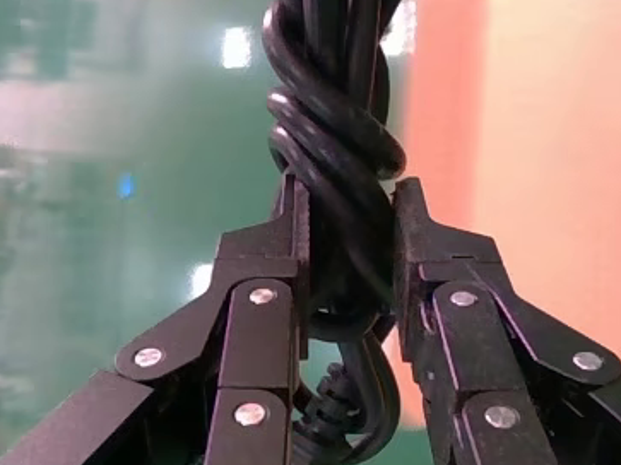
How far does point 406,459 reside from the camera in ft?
1.41

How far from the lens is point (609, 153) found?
0.32m

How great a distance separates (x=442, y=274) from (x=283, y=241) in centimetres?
3.0

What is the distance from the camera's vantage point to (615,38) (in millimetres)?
315

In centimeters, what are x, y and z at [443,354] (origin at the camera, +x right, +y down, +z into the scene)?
(2.0, 1.8, 11.1)

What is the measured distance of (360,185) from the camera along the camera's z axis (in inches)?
5.83

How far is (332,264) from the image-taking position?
15.7 cm

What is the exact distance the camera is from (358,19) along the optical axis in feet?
0.48

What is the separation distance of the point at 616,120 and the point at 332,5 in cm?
21.5

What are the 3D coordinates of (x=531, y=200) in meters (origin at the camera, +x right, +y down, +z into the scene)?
(0.104, -0.015, 0.349)

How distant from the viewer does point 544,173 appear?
34.4 cm

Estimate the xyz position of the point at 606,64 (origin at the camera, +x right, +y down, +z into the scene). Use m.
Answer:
(0.128, -0.073, 0.319)

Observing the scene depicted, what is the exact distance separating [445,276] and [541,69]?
0.796ft

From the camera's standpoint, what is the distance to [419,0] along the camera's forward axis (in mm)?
391

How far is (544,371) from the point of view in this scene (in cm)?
11.1
